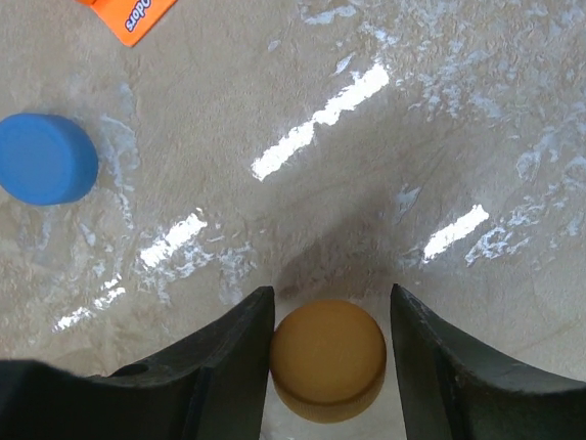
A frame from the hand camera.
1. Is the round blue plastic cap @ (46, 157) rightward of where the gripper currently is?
no
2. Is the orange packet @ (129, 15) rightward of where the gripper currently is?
no
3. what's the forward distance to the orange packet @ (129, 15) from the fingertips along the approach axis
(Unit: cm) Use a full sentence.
The forward distance from the fingertips along the gripper's pointing direction to the orange packet @ (129, 15) is 6.5 centimetres.
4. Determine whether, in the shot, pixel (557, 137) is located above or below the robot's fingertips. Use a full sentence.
Pixel (557, 137) appears above the robot's fingertips in the shot.
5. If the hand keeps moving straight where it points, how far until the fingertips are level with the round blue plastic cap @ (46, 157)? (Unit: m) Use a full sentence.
Depth-wise, along the approach, the round blue plastic cap @ (46, 157) lies in front of the fingers by 0.030 metres.
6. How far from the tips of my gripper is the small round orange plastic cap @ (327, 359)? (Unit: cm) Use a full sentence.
Measured at the fingertips, my distance to the small round orange plastic cap @ (327, 359) is 2.8 centimetres.
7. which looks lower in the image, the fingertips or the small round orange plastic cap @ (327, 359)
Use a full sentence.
The small round orange plastic cap @ (327, 359) is lower in the image.
